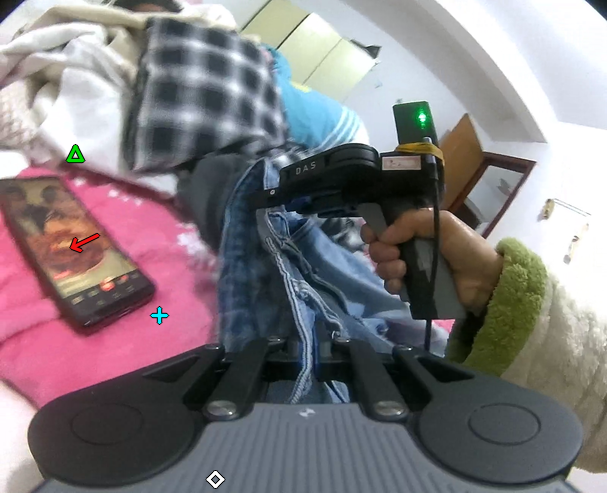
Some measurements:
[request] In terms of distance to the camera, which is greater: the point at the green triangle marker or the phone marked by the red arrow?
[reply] The farther one is the point at the green triangle marker.
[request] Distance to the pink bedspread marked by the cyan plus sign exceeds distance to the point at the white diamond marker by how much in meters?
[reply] by 0.129 m
